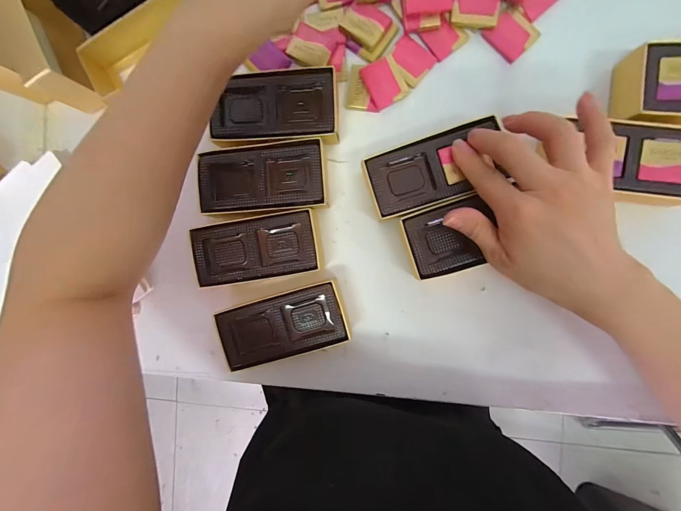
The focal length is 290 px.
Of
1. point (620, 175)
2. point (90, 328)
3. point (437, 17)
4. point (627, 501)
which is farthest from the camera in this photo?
point (627, 501)

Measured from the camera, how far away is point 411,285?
0.272 meters

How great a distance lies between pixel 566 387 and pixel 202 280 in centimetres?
34.7

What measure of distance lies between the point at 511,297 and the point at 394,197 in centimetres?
14.4

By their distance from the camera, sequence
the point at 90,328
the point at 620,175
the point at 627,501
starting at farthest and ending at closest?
the point at 627,501, the point at 620,175, the point at 90,328

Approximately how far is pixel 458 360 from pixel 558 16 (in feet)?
1.046

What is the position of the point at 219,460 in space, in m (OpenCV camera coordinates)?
(-0.132, 0.224, 0.315)

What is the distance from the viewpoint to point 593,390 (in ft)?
0.851

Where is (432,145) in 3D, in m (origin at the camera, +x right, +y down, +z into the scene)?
(0.077, -0.092, 0.242)

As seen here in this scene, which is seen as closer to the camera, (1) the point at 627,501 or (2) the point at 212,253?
(2) the point at 212,253

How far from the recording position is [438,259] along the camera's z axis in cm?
24.5

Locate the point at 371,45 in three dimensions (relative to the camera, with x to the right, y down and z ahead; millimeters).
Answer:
(28, -191, 261)

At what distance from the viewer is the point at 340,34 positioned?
0.877 feet

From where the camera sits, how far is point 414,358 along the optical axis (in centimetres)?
27.3

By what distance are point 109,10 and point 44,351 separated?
0.971 feet

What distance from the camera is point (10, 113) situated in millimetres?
297

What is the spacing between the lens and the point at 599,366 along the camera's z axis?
0.257 meters

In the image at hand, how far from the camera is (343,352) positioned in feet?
0.914

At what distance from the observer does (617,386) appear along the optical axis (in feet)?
0.837

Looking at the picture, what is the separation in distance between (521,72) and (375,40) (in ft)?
0.442

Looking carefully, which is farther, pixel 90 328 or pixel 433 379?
pixel 433 379

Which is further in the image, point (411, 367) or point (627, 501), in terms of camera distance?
point (627, 501)

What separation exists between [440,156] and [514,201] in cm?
7.6
